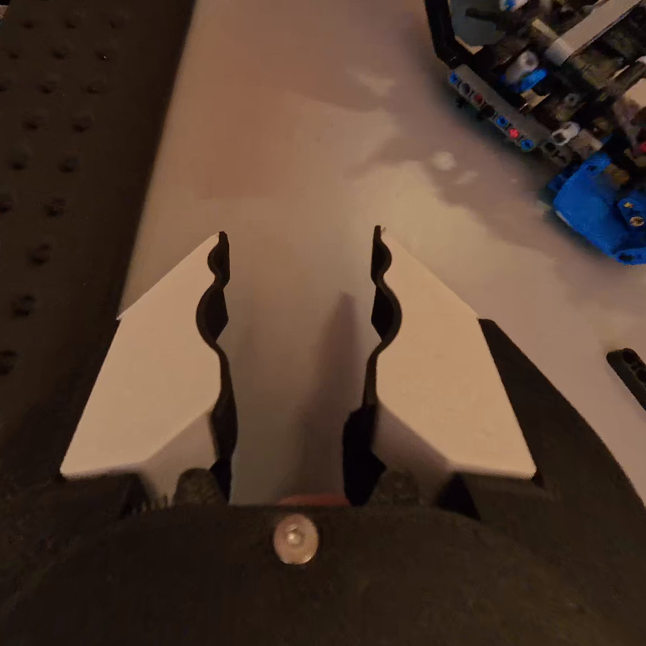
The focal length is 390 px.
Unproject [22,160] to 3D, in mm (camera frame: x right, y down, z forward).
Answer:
(-135, -73, 157)

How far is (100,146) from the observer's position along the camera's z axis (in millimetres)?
163

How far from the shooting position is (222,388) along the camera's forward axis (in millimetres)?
75

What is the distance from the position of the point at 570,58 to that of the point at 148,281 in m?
0.195

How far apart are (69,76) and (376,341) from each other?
195mm

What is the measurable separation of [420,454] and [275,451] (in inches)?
3.96

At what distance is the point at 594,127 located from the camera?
0.156 m

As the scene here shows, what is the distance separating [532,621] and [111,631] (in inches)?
1.81

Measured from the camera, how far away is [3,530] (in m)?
0.055

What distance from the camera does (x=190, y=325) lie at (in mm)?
87

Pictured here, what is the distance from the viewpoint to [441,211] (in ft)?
0.613

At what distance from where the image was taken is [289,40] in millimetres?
206

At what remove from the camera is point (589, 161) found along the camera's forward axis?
0.160m

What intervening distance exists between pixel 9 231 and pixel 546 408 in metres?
0.195

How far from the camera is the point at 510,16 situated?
5.57 inches

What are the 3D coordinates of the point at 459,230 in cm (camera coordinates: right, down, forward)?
(6.5, -4.6, 18.5)

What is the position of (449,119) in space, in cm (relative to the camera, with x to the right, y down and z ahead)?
(6.8, -11.1, 19.9)
